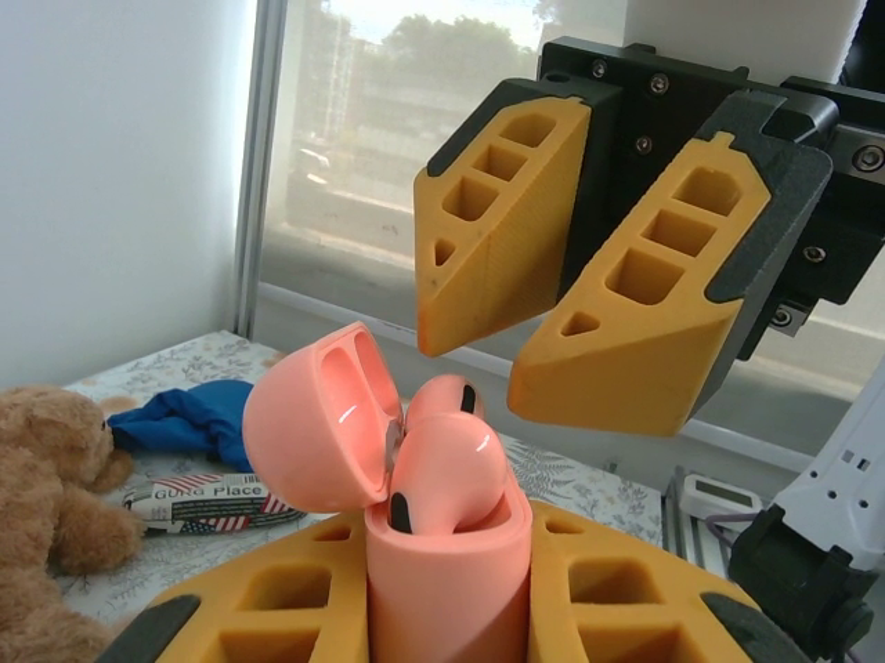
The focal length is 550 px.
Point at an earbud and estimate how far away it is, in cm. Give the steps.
Location: (450, 470)
Edge pixels: (392, 473), (508, 473)
Size in pixels = 508 − 392 = 116 px
Physical size ≈ 1.5 cm
Depth = focal length × physical size ÷ size in pixels = 550 × 1.5 ÷ 116 = 7.1 cm
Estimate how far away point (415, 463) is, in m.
0.07
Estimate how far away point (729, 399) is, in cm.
76.2
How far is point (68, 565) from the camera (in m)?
0.41
